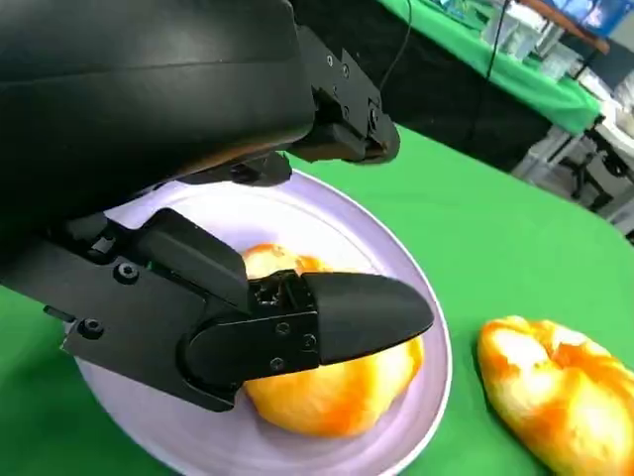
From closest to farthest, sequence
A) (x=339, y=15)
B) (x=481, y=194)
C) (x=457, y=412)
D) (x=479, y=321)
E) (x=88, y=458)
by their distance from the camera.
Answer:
(x=88, y=458)
(x=457, y=412)
(x=479, y=321)
(x=481, y=194)
(x=339, y=15)

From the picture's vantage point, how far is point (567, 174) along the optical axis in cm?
302.5

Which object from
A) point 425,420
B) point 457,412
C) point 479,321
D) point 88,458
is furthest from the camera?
point 479,321

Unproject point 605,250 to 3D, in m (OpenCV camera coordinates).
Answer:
(0.352, 0.014, 0.480)

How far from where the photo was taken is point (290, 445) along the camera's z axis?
162 mm

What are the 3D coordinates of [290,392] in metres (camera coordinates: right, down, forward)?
(-0.012, 0.059, 0.149)

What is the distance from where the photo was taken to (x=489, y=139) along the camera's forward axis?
83.2 cm

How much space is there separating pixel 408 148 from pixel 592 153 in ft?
10.587

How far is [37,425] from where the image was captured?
0.138m

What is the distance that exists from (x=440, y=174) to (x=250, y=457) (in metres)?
0.362

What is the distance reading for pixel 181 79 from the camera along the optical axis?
5.9 centimetres

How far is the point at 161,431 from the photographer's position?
0.137 m

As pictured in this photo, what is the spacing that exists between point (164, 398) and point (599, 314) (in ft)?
1.265

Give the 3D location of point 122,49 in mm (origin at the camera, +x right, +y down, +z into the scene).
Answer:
(-28, -27, 55)

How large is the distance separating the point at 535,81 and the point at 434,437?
77.4 centimetres

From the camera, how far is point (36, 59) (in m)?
0.050

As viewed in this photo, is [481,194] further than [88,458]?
Yes

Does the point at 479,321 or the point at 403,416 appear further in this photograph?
the point at 479,321

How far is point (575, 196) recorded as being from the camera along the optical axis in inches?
108.25

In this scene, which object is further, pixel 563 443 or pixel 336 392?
pixel 563 443

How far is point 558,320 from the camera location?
0.327 m

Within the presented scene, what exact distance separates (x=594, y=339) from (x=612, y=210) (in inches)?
37.57

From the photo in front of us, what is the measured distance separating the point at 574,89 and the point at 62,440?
97.4 centimetres
